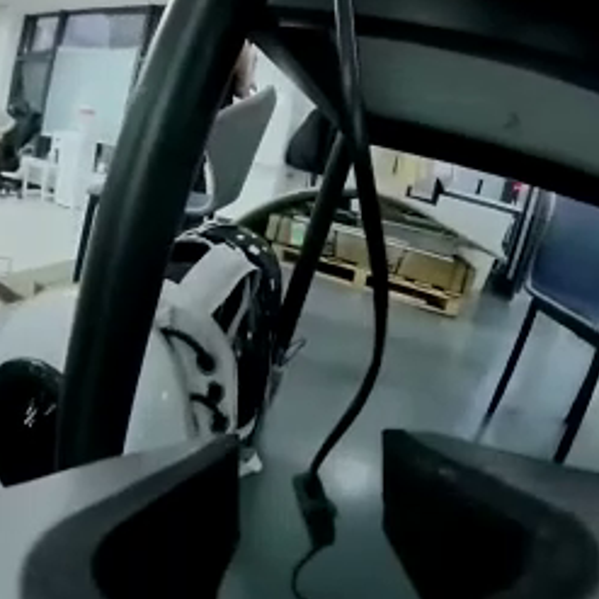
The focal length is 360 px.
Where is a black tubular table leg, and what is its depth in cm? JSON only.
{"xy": [202, 27], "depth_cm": 15.8}
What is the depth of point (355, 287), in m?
2.143
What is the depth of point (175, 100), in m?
0.164
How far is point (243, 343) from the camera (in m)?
0.638
